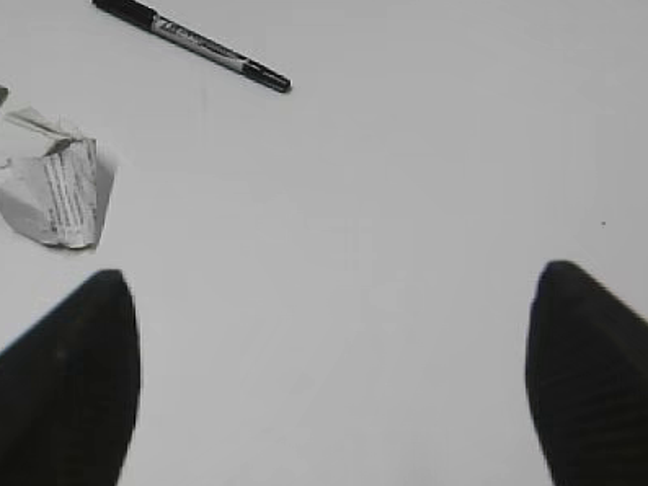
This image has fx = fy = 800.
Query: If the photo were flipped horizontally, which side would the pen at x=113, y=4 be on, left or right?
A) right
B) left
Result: A)
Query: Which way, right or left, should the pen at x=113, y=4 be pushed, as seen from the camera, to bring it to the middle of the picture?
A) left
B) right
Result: B)
